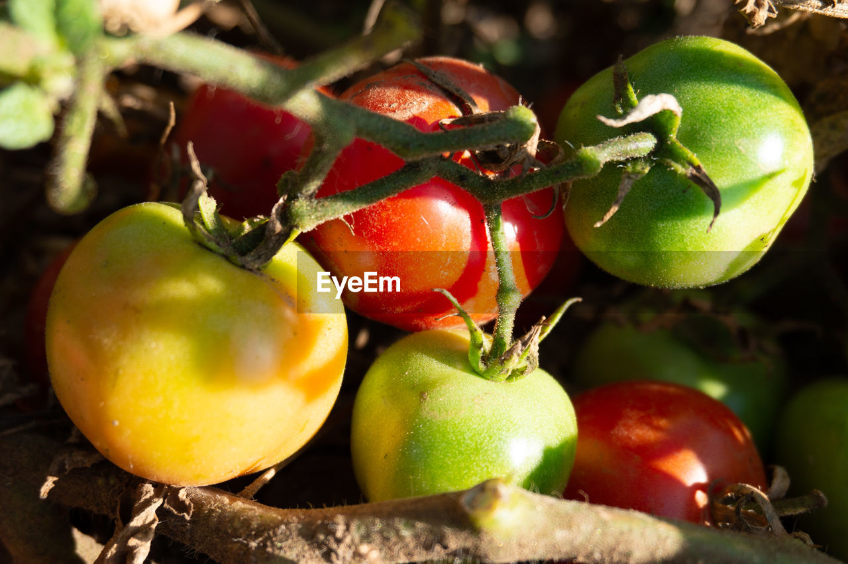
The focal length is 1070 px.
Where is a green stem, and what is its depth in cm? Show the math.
Position in the image: (465, 179)
Edges: (287, 212), (653, 146)
Apparent size = √((653 − 287)² + (212 − 146)²) = 372 px
Actual size ≈ 7.1 cm
Distance from the camera = focal length × actual size / apparent size = 1070 × 7.1 / 372 = 20.4 cm
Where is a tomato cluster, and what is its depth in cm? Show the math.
Position in the image: (423, 399)
Edges: (36, 352), (760, 257)
Apparent size = √((760 − 36)² + (352 − 257)²) = 730 px
Actual size ≈ 15.2 cm
Distance from the camera = focal length × actual size / apparent size = 1070 × 15.2 / 730 = 22.3 cm
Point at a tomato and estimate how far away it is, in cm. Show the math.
Position in the image: (189, 350)
Edges: (52, 294), (329, 409)
Apparent size = √((329 − 52)² + (409 − 294)²) = 300 px
Actual size ≈ 5.7 cm
Distance from the camera = focal length × actual size / apparent size = 1070 × 5.7 / 300 = 20.3 cm
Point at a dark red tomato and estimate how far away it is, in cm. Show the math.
Position in the image: (428, 212)
Edges: (411, 64), (441, 327)
Apparent size = √((441 − 411)² + (327 − 64)²) = 265 px
Actual size ≈ 5.6 cm
Distance from the camera = focal length × actual size / apparent size = 1070 × 5.6 / 265 = 22.6 cm
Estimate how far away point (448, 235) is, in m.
0.225
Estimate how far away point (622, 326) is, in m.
0.301
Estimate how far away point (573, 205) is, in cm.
23.4
